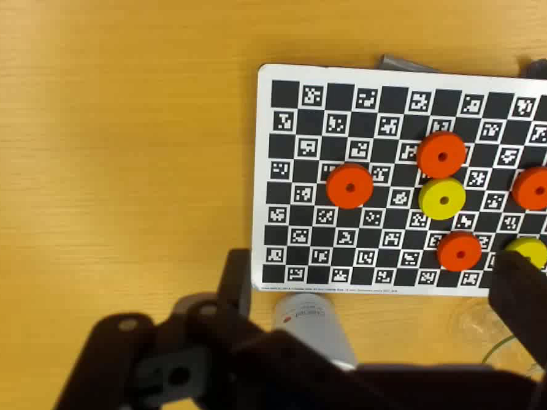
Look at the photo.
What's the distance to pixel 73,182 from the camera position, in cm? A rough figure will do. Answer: 37cm.
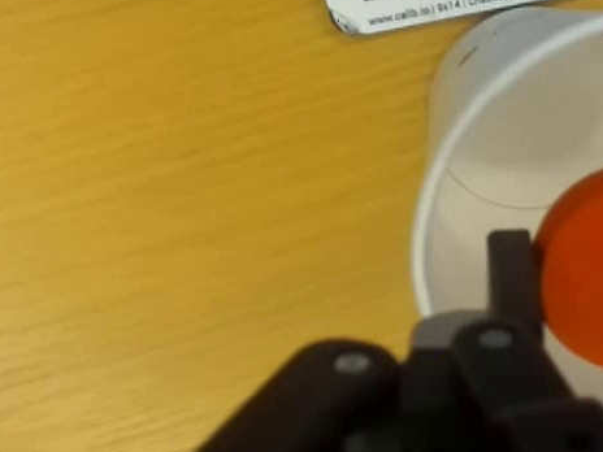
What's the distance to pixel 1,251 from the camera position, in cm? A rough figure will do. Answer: 30cm.
